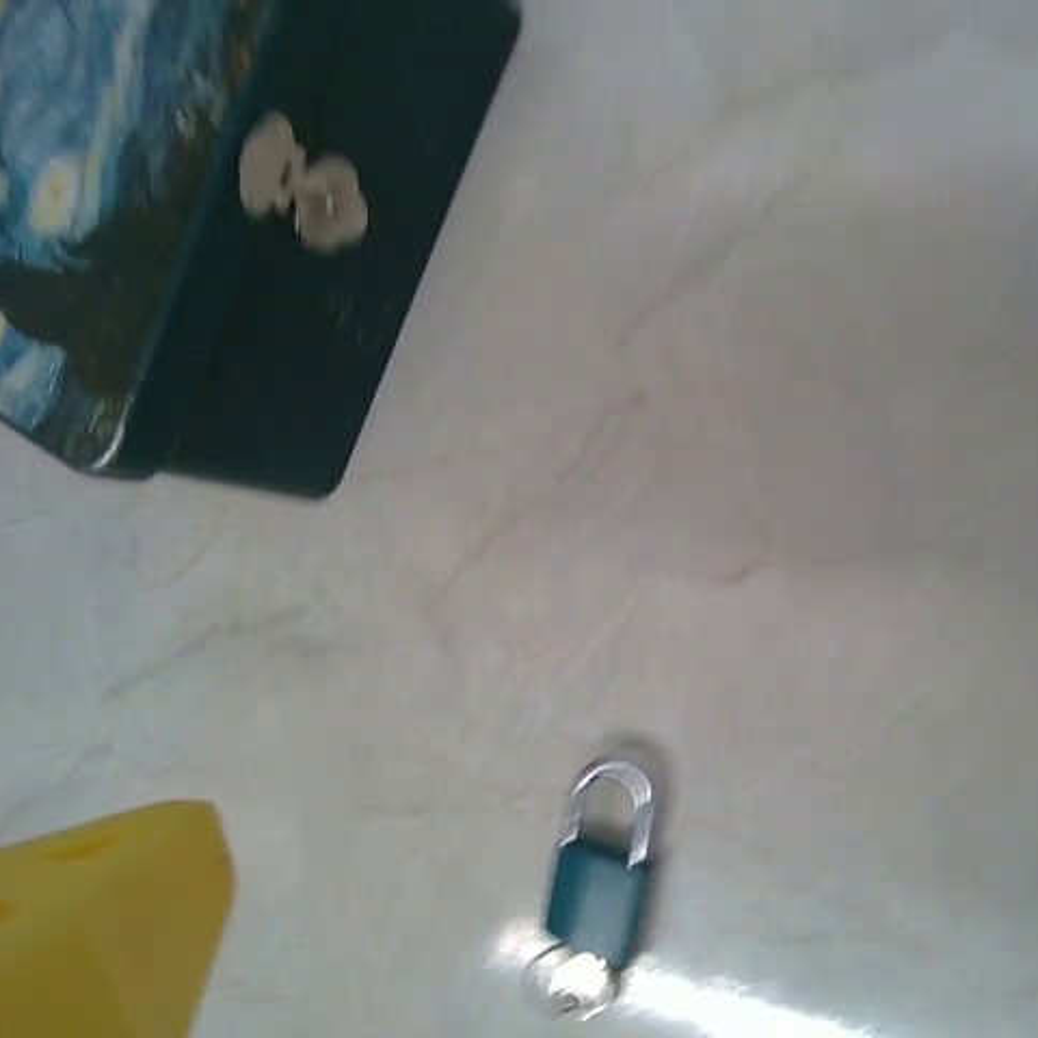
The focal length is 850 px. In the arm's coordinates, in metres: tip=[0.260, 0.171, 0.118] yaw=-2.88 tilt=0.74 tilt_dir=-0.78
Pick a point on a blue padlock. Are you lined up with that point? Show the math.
Blue padlock: at (602, 876)
Where the gripper would land if lowered vertically: (843, 749)
Error right in the picture ≈ -0.059 m
Error up in the picture ≈ -0.032 m
Picture right, in the arm's axes = (cos(yaw), sin(yaw)) = (cos(-2.88), sin(-2.88)) = (-0.966, -0.259)
Picture up, in the arm's axes = (-sin(yaw), cos(yaw)) = (0.259, -0.966)
Move = error right * picture right + error up * picture up = -0.059 * (-0.966, -0.259) + (-0.032) * (0.259, -0.966) = (0.049, 0.046) m
Goal = tip + move = (0.260, 0.171) + (0.049, 0.046) = (0.309, 0.217) m
Distance to move = sqrt(0.049^2 + 0.046^2) = 0.067 m
Lined up (within 0.02 m)? 0.067 >= 0.02, so no
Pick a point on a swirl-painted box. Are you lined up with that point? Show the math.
Swirl-painted box: at (202, 189)
Where the gripper would land if lowered vertically: (843, 749)
Error right in the picture ≈ -0.125 m
Error up in the picture ≈ 0.129 m
Picture right, in the arm's axes = (cos(yaw), sin(yaw)) = (cos(-2.88), sin(-2.88)) = (-0.966, -0.259)
Picture up, in the arm's axes = (-sin(yaw), cos(yaw)) = (0.259, -0.966)
Move = error right * picture right + error up * picture up = -0.125 * (-0.966, -0.259) + 0.129 * (0.259, -0.966) = (0.154, -0.092) m
Goal = tip + move = (0.260, 0.171) + (0.154, -0.092) = (0.414, 0.079) m
Distance to move = sqrt(0.154^2 + (-0.092)^2) = 0.179 m
Lined up (within 0.02 m)? 0.179 >= 0.02, so no
